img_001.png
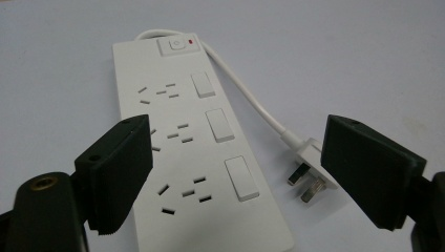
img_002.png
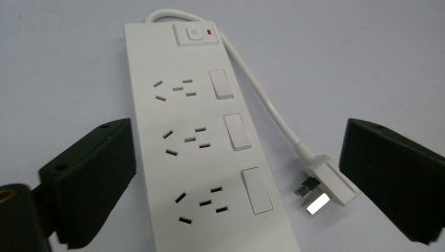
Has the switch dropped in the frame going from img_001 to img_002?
no
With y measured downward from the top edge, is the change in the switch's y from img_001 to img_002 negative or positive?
negative
